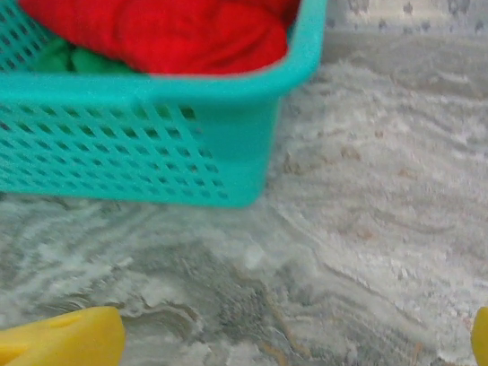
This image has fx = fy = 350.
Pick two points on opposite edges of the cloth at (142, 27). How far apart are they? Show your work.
Actual size ~ 18.9 cm
Endpoints: (47, 27), (287, 27)
Size in pixels = 287 - 47 = 240 px
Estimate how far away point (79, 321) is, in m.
0.081
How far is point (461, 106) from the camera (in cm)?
29.8
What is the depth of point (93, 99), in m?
0.123
